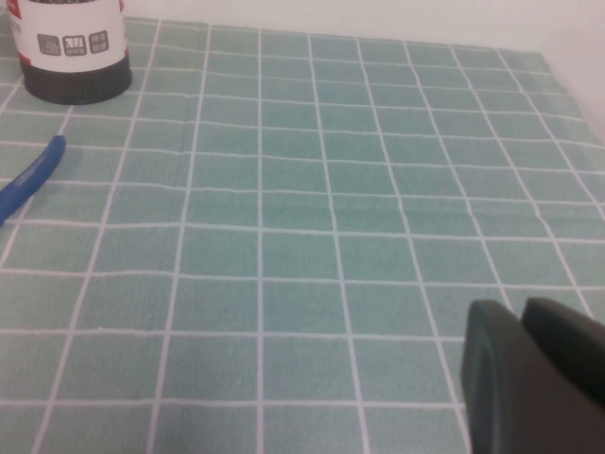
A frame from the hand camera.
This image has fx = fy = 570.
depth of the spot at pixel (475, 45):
573 mm
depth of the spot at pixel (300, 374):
273 mm
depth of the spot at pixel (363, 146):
427 mm
